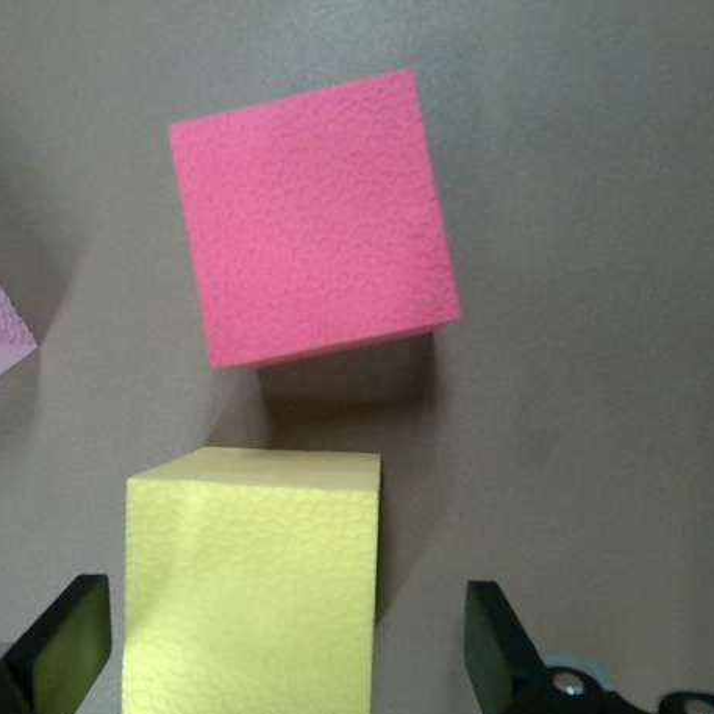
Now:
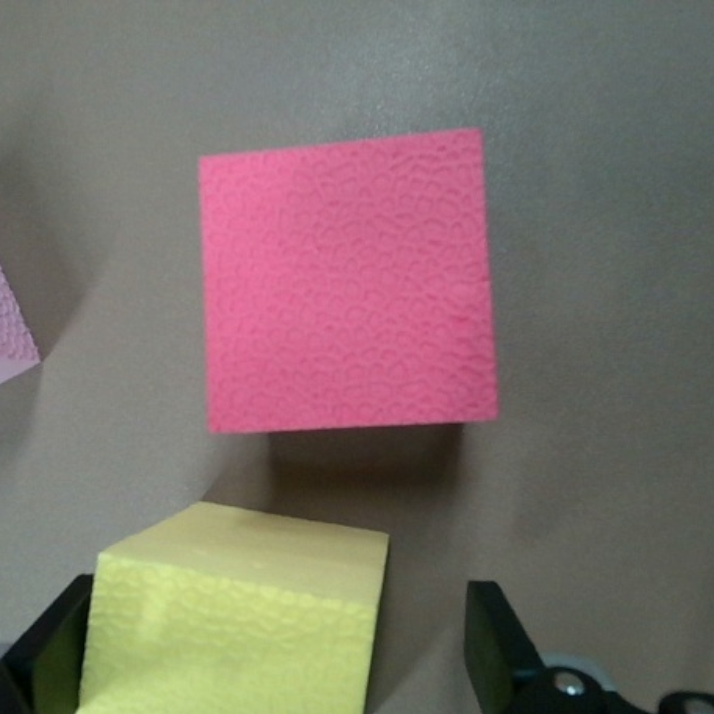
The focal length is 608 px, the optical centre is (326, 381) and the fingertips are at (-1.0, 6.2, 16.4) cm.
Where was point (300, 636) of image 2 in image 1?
[314, 526]
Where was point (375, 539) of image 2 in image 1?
[369, 458]
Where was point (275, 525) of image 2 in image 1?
[278, 455]
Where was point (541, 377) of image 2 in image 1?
[498, 293]
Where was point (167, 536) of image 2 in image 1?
[184, 467]
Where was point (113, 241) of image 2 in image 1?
[89, 225]
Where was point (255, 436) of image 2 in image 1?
[248, 379]
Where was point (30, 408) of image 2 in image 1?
[34, 392]
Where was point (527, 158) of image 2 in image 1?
[458, 99]
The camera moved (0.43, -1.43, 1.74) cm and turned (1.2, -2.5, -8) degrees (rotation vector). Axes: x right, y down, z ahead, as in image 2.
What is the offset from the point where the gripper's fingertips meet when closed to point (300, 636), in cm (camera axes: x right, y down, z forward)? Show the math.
Same point in image 1: (314, 526)
Lens distortion: small
Corrected for the turn = (314, 526) rotated by (-1.2, 2.5, 8) degrees = (319, 538)
Shift in y = 538 - 636 = -98 px
Pixels from centre = 538 - 381 = 157 px
Depth = (focal length * move down - pixels from centre * move ahead) / shift = (608 * (-1.43) - 157 * 1.74) / (-98) = (-869.44 - 273.18) / (-98) = -1142.62 / (-98) = 11.7 cm
Right of the camera = (x - centre x) * depth / focal length = (300 - 326) * 11.7 / 608 = -0.5 cm
Down from the camera = (y - centre y) * depth / focal length = (636 - 381) * 11.7 / 608 = 4.9 cm
Offset = (right, down, depth) - fingertips = (-0.5, 4.9, 11.7) - (-1.0, 6.2, 16.4) = (0.5, -1.3, -4.7) cm
Is that point where the fingertips would close? maybe
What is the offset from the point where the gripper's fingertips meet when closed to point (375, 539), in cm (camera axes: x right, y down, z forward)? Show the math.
Same point in image 1: (369, 458)
Lens distortion: small
Corrected for the turn = (369, 458) rotated by (-1.2, 2.5, 8) degrees = (384, 478)
Shift in y = 478 - 539 = -61 px
Pixels from centre = 478 - 381 = 97 px
Depth = (focal length * move down - pixels from centre * move ahead) / shift = (608 * (-1.43) - 97 * 1.74) / (-61) = (-869.44 - 168.78) / (-61) = -1038.22 / (-61) = 17.0 cm
Right of the camera = (x - centre x) * depth / focal length = (375 - 326) * 17.0 / 608 = 1.4 cm
Down from the camera = (y - centre y) * depth / focal length = (539 - 381) * 17.0 / 608 = 4.4 cm
Offset = (right, down, depth) - fingertips = (1.4, 4.4, 17.0) - (-1.0, 6.2, 16.4) = (2.4, -1.8, 0.6) cm
Is that point where the fingertips would close? maybe
